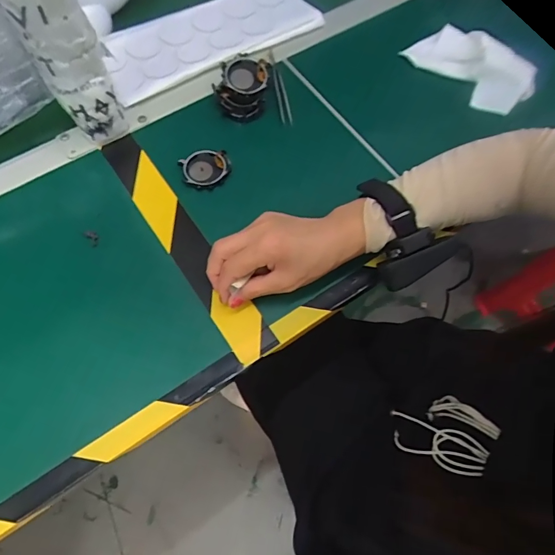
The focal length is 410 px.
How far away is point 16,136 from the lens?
1.651 ft

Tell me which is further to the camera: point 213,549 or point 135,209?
point 213,549

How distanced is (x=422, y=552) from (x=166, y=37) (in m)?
0.685

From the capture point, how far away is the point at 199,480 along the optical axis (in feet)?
3.345

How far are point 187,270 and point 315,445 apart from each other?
0.274 meters

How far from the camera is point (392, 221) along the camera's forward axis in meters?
0.364

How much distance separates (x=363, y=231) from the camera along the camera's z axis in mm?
363

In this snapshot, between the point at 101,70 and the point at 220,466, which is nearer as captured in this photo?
the point at 101,70

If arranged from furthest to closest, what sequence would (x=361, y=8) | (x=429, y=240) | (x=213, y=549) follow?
(x=213, y=549) → (x=361, y=8) → (x=429, y=240)

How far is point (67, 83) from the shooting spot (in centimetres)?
38.6

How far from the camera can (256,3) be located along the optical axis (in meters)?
0.555

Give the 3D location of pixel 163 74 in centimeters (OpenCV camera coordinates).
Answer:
(-13.7, -24.4, 49.4)

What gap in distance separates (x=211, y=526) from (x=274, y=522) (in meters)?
0.150

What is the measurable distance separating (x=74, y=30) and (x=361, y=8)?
40.9cm

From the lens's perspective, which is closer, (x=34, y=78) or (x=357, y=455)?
(x=34, y=78)

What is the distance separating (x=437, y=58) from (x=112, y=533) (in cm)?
113.8

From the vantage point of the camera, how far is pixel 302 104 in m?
0.491

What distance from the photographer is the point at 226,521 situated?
3.226ft

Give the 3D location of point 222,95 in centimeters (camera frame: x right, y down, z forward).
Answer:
(-6.2, -20.5, 46.4)

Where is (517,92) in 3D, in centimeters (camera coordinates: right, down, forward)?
(28.0, -21.6, 48.1)

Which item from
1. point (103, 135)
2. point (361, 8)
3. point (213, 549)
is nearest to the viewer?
point (103, 135)

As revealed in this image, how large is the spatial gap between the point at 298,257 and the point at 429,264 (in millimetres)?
119

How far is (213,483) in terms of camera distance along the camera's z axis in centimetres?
101.6
